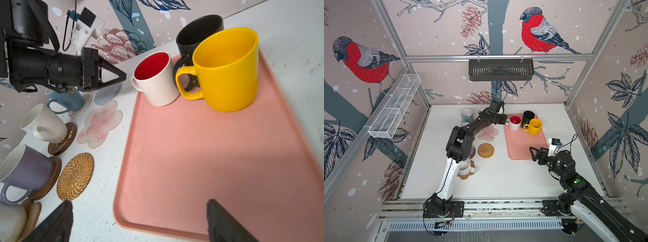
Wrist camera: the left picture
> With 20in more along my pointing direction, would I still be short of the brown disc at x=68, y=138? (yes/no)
No
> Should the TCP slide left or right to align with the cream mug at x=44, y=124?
Easy: left.
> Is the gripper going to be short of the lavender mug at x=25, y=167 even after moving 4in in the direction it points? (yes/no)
Yes
